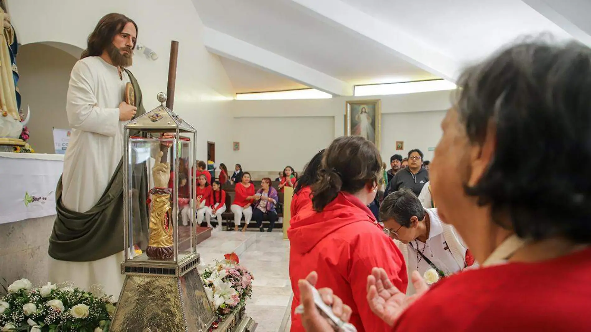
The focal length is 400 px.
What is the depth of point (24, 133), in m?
3.04
